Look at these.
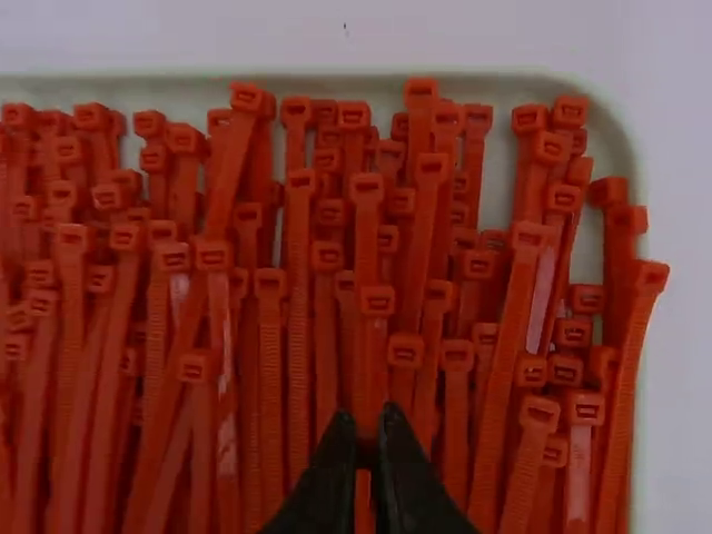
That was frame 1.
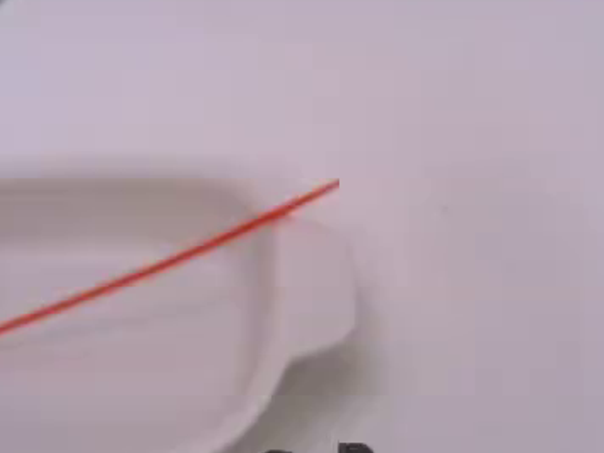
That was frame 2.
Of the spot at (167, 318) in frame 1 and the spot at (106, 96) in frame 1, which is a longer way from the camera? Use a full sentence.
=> Out of the spot at (167, 318) in frame 1 and the spot at (106, 96) in frame 1, the one further from the camera is the spot at (106, 96) in frame 1.
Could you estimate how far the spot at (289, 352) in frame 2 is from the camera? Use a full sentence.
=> Relative to the camera, the spot at (289, 352) in frame 2 sits at a depth of 21.4cm.
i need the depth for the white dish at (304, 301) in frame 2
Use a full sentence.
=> The camera depth at the white dish at (304, 301) in frame 2 is 22.9cm.
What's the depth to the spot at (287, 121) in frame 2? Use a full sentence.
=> The spot at (287, 121) in frame 2 has a depth from the camera of 37.1cm.
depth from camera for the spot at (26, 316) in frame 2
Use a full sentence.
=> Measured from the camera, the spot at (26, 316) in frame 2 is 27.3cm away.
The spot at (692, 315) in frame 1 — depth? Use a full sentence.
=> The photo places the spot at (692, 315) in frame 1 at a depth of 13.0cm.
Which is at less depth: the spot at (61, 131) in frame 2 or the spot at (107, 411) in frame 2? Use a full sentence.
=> In the depth comparison of the spot at (61, 131) in frame 2 and the spot at (107, 411) in frame 2, the closer one is the spot at (107, 411) in frame 2.
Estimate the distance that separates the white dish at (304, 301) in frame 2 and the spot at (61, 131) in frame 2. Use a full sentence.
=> The vector from the white dish at (304, 301) in frame 2 to the spot at (61, 131) in frame 2 has a length of 20.8cm.
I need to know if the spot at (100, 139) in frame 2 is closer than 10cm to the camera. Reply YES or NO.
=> NO
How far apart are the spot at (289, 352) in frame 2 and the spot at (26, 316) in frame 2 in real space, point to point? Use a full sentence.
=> The distance from the spot at (289, 352) in frame 2 to the spot at (26, 316) in frame 2 is 12.4cm.
